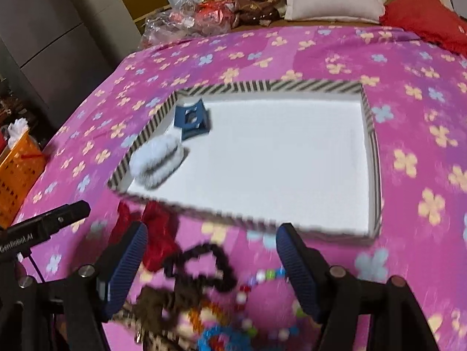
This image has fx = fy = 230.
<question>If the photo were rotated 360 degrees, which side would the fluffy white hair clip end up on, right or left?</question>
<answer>left</answer>
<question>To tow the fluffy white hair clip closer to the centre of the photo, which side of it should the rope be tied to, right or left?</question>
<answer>right</answer>
